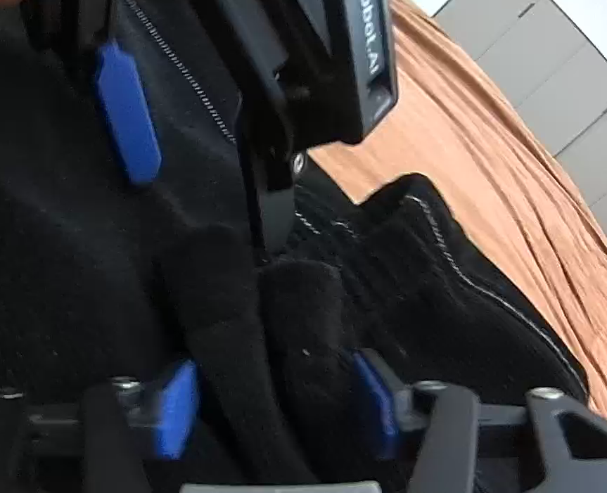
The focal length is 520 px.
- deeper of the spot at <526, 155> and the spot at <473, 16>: The spot at <473, 16>
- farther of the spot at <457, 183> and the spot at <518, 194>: The spot at <518, 194>
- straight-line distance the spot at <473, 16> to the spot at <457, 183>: 314.7 centimeters
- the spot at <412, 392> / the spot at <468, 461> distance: 2.8 centimeters
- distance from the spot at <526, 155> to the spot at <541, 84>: 261.3 centimeters
